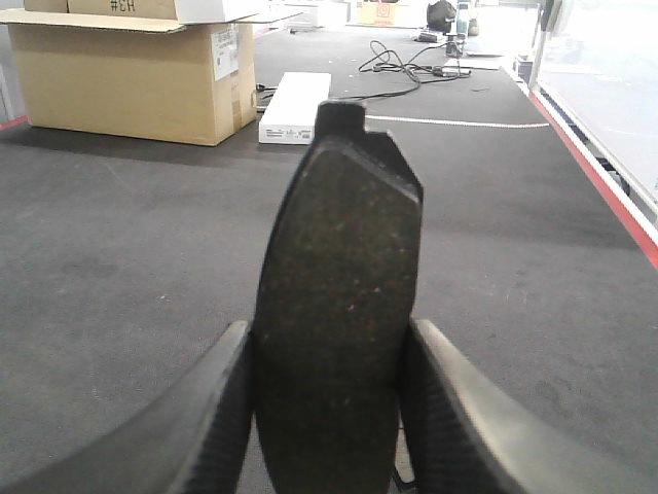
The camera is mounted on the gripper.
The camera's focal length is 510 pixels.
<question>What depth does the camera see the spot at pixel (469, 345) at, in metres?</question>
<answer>~0.533 m</answer>
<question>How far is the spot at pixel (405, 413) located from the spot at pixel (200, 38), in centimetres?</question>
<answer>~99.3 cm</answer>
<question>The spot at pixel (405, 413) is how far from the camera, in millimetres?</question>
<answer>~115 mm</answer>
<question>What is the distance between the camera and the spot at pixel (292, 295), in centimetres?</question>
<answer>~11.7 cm</answer>
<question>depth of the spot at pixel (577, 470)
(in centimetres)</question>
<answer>~6.4 cm</answer>
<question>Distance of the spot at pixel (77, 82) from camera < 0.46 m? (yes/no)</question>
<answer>no</answer>
